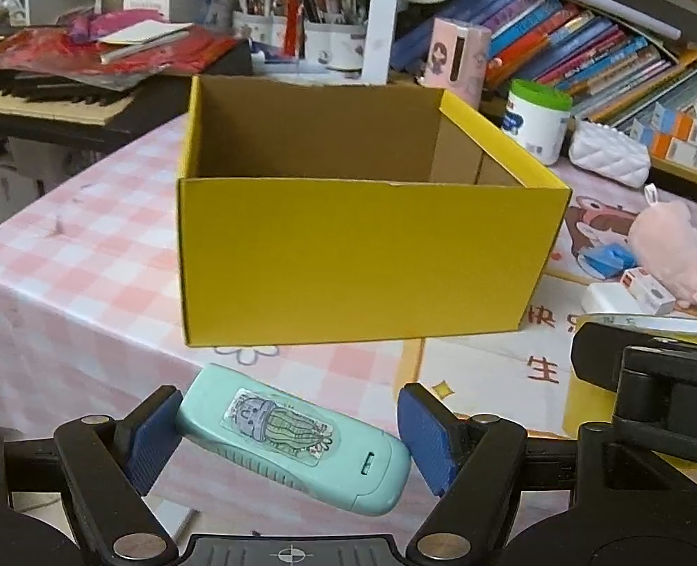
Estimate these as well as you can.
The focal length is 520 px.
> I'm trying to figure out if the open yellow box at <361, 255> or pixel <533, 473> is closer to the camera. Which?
pixel <533, 473>
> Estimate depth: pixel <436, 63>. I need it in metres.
0.654 m
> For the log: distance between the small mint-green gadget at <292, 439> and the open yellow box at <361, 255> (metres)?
0.181 m
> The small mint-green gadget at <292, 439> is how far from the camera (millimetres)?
128 mm
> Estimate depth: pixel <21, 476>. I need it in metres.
0.080 m
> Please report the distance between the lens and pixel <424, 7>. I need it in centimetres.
76.2 cm
